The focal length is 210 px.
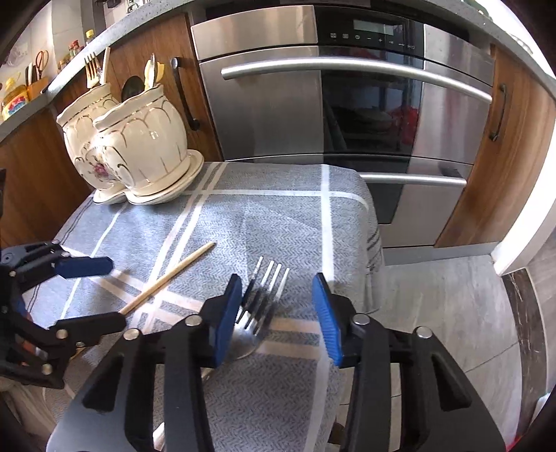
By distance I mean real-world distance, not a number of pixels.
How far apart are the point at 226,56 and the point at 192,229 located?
295mm

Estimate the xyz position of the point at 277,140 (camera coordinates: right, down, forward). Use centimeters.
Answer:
(0.5, -16.5, 38.3)

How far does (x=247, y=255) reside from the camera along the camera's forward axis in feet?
0.49

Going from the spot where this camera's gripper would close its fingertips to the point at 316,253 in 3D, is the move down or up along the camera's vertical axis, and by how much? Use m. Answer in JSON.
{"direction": "up", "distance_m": 0.019}

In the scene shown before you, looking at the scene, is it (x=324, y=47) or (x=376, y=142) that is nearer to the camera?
(x=324, y=47)

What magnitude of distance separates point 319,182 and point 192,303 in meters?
0.15

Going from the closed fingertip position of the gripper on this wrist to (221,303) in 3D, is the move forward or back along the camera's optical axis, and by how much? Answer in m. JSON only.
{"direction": "back", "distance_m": 0.038}

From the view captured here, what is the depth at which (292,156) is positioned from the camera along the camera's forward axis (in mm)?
405

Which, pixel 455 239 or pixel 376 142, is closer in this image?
pixel 376 142

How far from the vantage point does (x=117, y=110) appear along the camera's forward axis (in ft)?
0.40

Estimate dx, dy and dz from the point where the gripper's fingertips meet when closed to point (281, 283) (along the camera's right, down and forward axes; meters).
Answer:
(0.003, -0.001, 0.002)

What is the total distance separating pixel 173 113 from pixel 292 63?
18.6 cm

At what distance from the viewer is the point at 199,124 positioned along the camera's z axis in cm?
35.8

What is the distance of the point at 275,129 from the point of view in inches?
14.37

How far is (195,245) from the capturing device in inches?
6.55

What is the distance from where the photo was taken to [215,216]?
18.3 centimetres

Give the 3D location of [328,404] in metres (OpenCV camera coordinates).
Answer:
(0.028, 0.093, 0.081)

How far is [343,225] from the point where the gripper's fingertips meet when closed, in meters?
0.07

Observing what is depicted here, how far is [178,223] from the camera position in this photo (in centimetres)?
18.6

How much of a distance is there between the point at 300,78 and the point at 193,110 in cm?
20.1

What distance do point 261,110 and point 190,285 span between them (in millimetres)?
319

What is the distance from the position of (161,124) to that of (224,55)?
0.722 feet

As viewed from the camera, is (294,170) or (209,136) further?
(209,136)

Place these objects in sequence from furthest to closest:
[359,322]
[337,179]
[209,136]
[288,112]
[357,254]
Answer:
1. [209,136]
2. [288,112]
3. [337,179]
4. [357,254]
5. [359,322]

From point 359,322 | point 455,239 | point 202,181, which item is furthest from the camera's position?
point 455,239

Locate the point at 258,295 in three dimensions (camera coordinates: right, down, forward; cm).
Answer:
(-1.0, 4.2, 12.8)

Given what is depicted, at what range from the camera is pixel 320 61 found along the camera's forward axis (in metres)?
0.23
